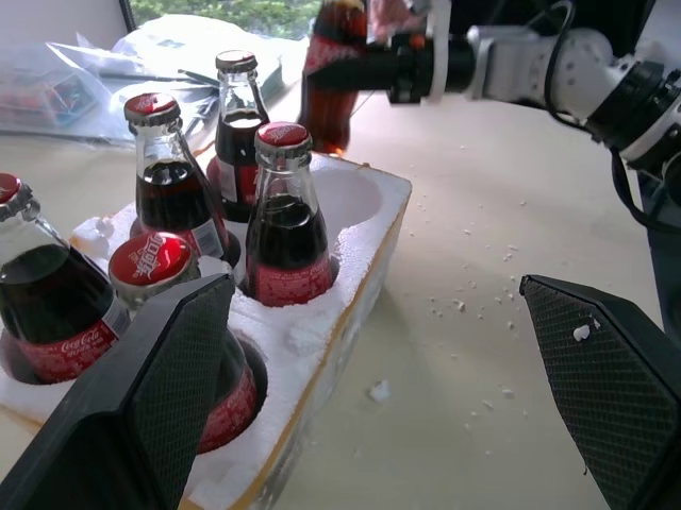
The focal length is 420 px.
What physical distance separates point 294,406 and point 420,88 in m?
0.247

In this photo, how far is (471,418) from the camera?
28.7cm

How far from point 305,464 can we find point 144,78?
575mm

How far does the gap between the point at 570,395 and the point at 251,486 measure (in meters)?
0.134

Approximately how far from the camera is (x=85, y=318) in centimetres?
19.4

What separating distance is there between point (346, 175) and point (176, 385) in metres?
0.270

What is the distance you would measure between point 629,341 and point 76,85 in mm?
616

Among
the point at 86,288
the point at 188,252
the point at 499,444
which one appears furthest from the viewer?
the point at 499,444

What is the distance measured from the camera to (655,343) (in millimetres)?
64

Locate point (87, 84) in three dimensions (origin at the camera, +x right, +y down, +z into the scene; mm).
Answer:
(-302, -210, 498)

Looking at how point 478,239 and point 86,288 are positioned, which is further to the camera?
point 478,239

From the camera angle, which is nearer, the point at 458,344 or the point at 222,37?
the point at 458,344

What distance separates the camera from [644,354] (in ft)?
0.205

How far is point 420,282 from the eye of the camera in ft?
1.236

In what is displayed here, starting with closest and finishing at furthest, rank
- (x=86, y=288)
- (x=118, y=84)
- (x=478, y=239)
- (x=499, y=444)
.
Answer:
(x=86, y=288) < (x=499, y=444) < (x=478, y=239) < (x=118, y=84)

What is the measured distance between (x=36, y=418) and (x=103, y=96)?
445 millimetres

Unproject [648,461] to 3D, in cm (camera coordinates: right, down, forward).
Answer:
(4.5, 3.0, 6.0)

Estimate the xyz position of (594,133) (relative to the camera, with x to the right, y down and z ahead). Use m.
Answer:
(0.195, -0.096, 0.316)

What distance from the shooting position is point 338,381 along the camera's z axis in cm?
30.0

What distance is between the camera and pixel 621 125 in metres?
0.296

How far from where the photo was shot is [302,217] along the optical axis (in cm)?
22.2

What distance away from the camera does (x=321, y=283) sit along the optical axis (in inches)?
9.59

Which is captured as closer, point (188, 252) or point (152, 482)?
point (152, 482)
